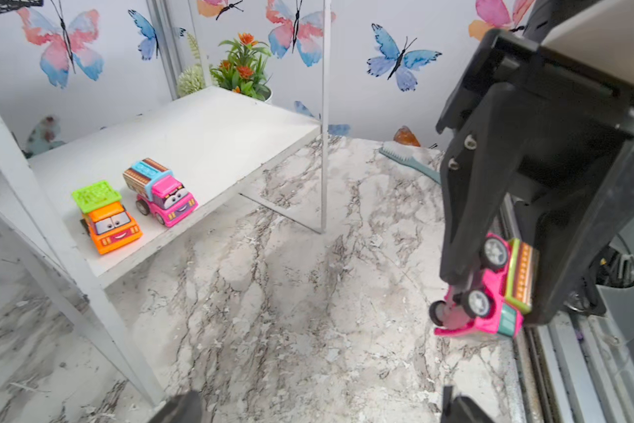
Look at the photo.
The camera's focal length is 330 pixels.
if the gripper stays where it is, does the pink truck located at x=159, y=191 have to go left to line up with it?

No.

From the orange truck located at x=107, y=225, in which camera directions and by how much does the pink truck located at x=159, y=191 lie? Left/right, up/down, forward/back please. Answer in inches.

Right: 1.1 inches, up: 0.9 inches, forward: 0.6 inches.

